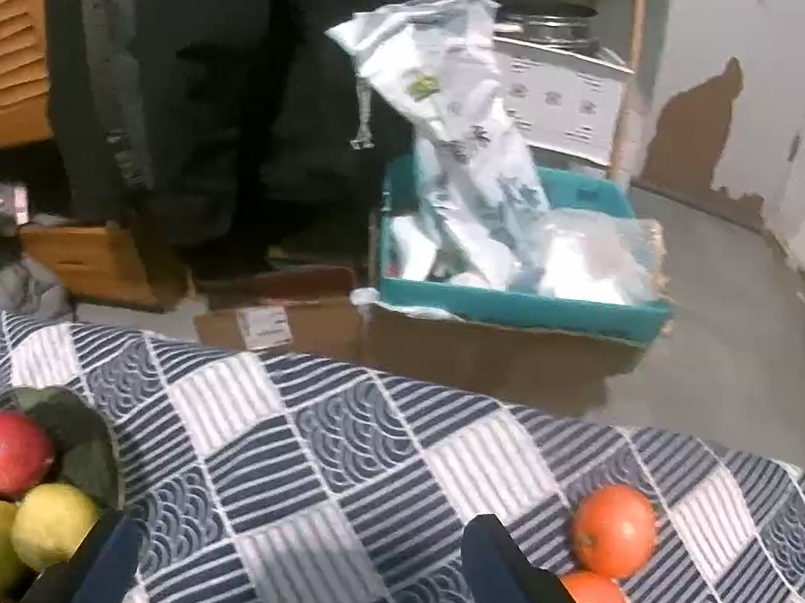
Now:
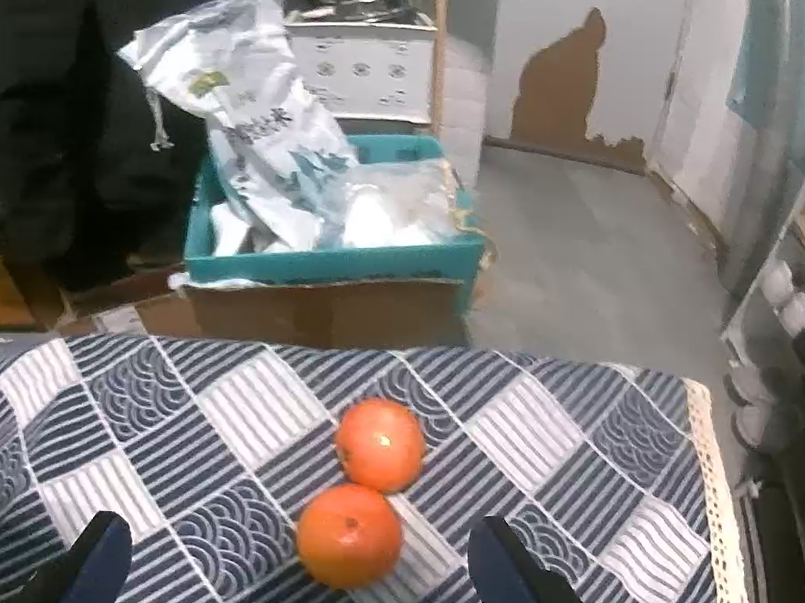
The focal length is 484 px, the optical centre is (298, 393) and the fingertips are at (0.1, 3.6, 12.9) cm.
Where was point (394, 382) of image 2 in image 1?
[620, 462]
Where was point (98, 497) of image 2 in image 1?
[306, 556]
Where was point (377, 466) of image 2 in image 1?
[619, 555]
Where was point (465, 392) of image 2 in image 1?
[674, 478]
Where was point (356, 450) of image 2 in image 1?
[602, 537]
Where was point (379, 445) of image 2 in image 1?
[624, 535]
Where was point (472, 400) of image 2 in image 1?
[679, 488]
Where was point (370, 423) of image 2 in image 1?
[620, 512]
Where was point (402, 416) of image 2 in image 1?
[644, 506]
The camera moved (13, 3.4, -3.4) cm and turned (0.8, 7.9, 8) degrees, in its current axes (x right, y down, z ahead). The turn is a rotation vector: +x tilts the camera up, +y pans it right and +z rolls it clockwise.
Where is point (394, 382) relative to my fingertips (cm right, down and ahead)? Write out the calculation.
In image 1: (620, 462)
Lens distortion: too large to triangulate
Estimated depth ≈ 37.0 cm
Right of the camera ≈ 7.5 cm
Down from the camera ≈ -0.9 cm
From the fingertips = (right, down, depth) - fingertips = (7.5, -0.9, 37.0) - (0.1, 3.6, 12.9) = (7.4, -4.5, 24.1) cm
Would closing now pinch that exact spot? no
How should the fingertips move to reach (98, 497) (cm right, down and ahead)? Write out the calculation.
In image 1: (306, 556)
Lens distortion: too large to triangulate
Estimated depth ≈ 33.6 cm
Right of the camera ≈ -15.0 cm
Down from the camera ≈ 7.8 cm
From the fingertips = (right, down, depth) - fingertips = (-15.0, 7.8, 33.6) - (0.1, 3.6, 12.9) = (-15.1, 4.2, 20.7) cm
Would closing now pinch that exact spot? no
